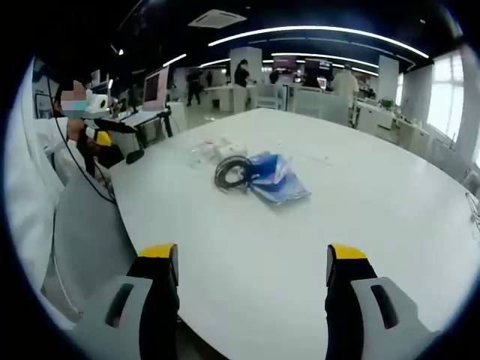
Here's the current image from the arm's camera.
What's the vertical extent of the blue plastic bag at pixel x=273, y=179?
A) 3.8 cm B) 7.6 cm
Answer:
B
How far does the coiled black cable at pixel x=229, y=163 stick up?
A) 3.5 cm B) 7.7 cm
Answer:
A
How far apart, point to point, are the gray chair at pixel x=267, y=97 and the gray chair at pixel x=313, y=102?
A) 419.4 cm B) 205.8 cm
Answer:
B
